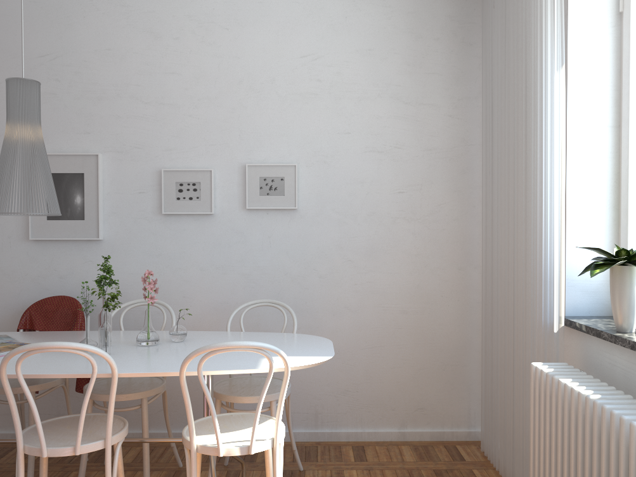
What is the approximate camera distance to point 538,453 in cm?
214

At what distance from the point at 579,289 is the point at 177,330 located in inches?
71.3

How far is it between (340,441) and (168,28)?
9.03 feet

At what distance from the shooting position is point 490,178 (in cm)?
316

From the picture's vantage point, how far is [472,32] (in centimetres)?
348

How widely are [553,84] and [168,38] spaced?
2.27 metres

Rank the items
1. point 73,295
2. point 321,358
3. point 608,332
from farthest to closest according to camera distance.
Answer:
point 73,295 > point 321,358 > point 608,332

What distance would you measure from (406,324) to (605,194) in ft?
4.83

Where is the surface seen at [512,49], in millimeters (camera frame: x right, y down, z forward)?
(957, -927, 2781)

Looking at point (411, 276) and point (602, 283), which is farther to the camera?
point (411, 276)

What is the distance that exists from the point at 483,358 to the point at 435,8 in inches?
83.9

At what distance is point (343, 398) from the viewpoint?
137 inches

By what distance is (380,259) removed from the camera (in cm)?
348

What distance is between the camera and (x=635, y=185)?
90.6 inches

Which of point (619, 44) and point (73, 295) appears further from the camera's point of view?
point (73, 295)

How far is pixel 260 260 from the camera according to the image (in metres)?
3.47

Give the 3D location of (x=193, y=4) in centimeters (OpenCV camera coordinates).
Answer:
(-76, -143, 346)

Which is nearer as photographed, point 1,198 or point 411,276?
point 1,198

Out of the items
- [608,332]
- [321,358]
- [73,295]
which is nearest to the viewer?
[608,332]

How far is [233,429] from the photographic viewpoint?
2.21 metres

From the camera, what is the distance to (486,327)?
10.5 feet

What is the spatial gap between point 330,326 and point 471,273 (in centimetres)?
94

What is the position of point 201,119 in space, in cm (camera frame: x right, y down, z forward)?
(-71, -73, 346)
